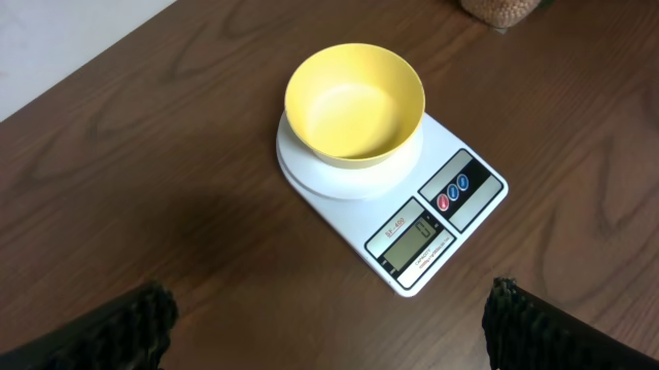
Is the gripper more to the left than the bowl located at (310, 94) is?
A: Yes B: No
B
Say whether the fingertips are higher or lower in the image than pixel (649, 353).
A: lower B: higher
B
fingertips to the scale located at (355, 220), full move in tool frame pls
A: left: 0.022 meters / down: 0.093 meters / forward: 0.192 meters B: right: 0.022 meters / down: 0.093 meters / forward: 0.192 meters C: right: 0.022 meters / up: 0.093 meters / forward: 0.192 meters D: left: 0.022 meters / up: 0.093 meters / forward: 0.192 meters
B
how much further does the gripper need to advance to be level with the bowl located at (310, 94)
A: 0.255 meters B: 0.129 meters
A
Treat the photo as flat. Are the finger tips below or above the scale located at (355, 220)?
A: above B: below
B
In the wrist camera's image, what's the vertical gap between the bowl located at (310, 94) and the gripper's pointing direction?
Up: 0.010 meters
